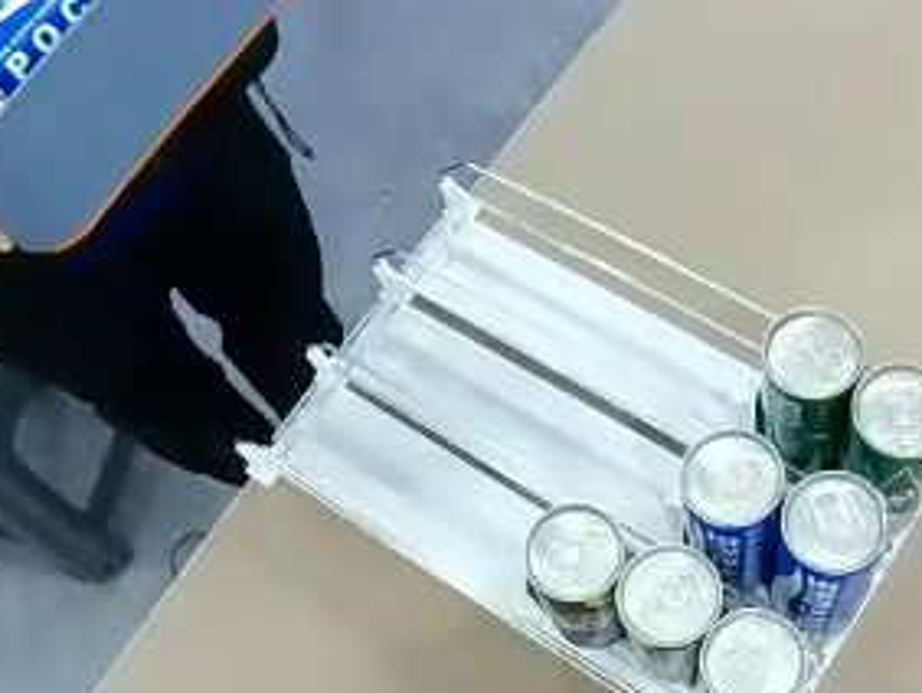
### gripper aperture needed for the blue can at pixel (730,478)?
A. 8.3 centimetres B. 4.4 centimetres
B

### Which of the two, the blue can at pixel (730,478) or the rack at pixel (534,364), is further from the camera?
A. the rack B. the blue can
A

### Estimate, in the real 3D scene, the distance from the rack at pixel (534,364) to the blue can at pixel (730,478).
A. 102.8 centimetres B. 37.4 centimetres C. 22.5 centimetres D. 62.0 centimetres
C

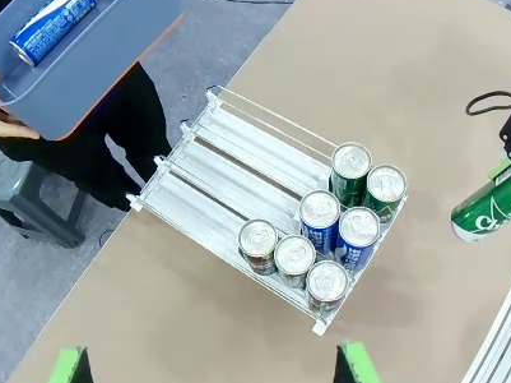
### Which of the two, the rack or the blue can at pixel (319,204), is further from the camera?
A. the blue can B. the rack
B

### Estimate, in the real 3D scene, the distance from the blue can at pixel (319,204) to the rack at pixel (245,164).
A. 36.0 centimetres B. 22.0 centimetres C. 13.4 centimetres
B

